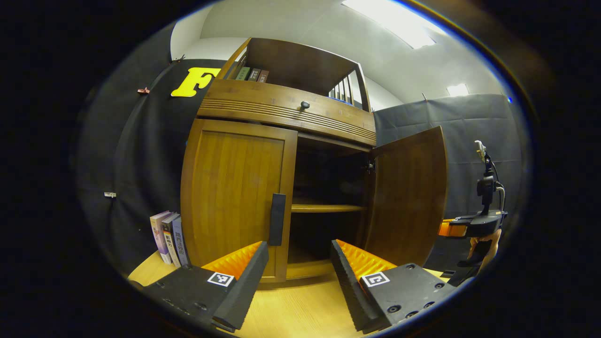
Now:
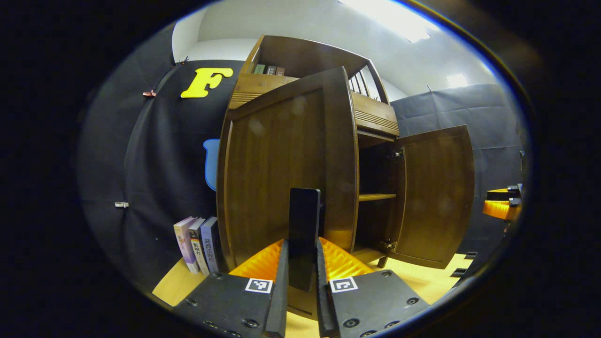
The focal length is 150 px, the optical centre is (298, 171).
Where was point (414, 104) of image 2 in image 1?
[407, 112]
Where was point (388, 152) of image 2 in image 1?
[363, 163]
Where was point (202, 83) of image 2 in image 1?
[192, 83]
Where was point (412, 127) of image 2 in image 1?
[402, 136]
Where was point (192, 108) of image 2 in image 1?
[180, 107]
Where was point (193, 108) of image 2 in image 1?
[180, 107]
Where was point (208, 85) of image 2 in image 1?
[197, 85]
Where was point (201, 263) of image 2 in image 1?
[173, 254]
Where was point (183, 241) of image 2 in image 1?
[158, 232]
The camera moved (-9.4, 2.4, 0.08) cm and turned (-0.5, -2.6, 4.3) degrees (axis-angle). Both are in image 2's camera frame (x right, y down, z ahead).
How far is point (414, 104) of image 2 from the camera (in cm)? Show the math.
Match in image 1: (407, 112)
Lens distortion: too large to triangulate
Estimated depth ~ 94.1 cm
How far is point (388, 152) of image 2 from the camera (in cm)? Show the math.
Match in image 1: (363, 163)
Lens distortion: too large to triangulate
Estimated depth ~ 50.2 cm
